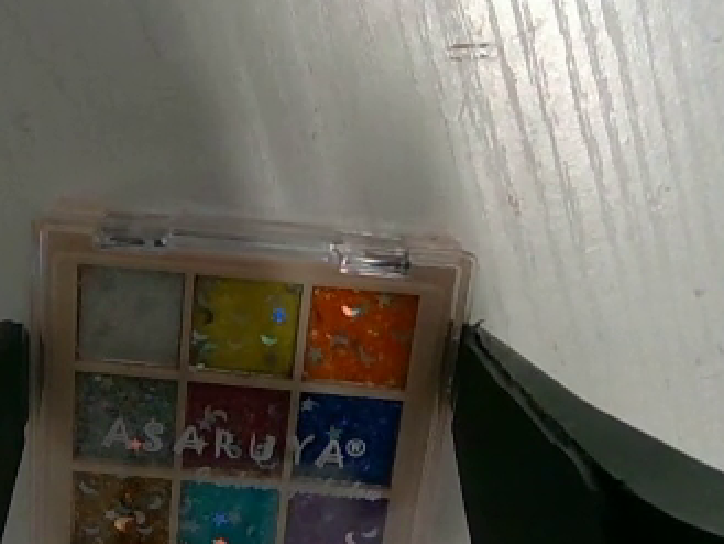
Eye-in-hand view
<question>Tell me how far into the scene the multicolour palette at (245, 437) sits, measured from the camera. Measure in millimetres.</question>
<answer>146</answer>
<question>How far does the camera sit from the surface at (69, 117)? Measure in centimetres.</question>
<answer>13.5</answer>
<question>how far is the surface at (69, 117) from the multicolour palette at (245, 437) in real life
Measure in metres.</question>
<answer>0.060</answer>
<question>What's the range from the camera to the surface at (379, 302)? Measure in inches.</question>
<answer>5.6</answer>
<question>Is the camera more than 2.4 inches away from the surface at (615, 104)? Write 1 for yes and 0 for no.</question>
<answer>1</answer>
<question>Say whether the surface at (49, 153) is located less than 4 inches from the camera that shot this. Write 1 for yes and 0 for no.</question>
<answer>0</answer>
